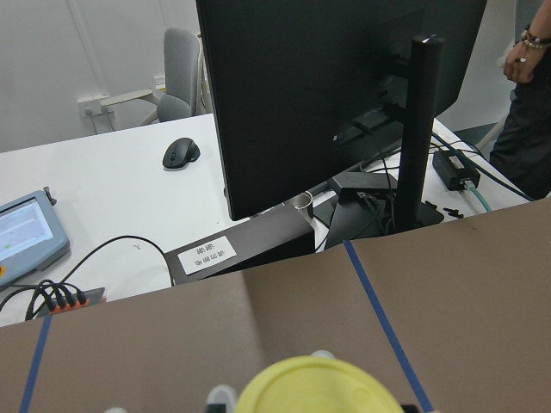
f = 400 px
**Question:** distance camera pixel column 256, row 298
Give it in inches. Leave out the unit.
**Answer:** 20

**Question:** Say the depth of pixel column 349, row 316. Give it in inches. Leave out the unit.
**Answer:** 18

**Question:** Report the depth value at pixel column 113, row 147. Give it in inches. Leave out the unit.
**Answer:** 40

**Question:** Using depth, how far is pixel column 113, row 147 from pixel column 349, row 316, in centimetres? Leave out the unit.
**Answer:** 80

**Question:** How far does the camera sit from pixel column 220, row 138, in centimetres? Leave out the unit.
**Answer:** 47

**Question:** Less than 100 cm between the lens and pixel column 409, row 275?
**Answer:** yes

